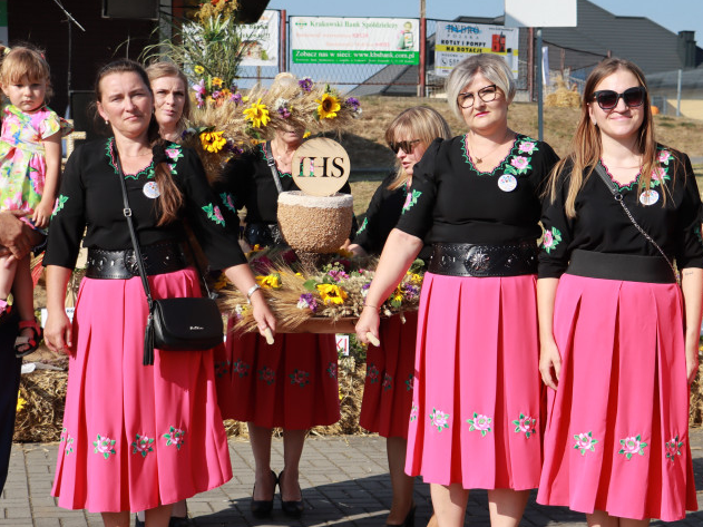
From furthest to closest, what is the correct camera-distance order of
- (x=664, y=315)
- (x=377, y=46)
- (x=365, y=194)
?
(x=377, y=46), (x=365, y=194), (x=664, y=315)

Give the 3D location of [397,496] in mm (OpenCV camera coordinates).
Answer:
(211, 1077, 5130)

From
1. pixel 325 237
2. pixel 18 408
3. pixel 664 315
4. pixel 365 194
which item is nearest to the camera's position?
pixel 664 315

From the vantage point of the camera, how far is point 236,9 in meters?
12.5

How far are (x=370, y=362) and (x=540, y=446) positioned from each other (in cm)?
121

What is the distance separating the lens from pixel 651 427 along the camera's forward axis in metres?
3.86

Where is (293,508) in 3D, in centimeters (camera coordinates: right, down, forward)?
(-28, 120, 541)

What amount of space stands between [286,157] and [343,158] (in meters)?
0.45

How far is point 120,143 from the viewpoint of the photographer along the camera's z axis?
13.9 ft

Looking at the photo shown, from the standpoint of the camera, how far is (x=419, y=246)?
4375 millimetres

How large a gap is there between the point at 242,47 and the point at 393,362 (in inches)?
296

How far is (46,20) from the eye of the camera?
18.5 metres

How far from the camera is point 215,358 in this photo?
516 cm

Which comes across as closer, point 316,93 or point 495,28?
point 316,93

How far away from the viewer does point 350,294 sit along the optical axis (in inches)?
177

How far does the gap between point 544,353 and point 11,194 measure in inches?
93.4

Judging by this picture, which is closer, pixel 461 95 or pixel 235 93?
pixel 461 95

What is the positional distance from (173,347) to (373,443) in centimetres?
332

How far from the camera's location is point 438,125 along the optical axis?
508 centimetres

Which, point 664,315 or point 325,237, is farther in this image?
point 325,237

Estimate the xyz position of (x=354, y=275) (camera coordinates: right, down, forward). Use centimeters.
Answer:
(1, 5, 463)

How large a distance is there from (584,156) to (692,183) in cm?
39

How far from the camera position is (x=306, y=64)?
22.7 meters
